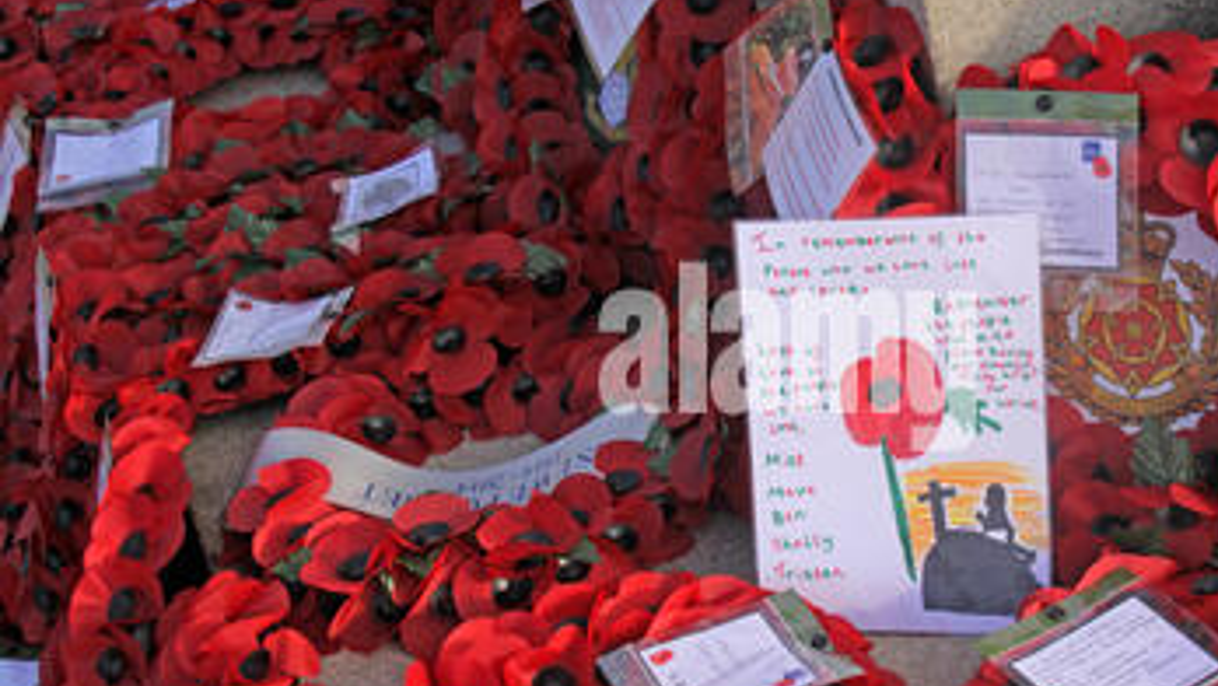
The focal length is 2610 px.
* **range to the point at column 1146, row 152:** 1.8m
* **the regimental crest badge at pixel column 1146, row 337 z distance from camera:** 1.8m
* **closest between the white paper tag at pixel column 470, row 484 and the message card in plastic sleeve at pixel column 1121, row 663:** The message card in plastic sleeve
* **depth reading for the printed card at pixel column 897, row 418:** 1.8m
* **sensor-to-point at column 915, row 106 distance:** 1.8m
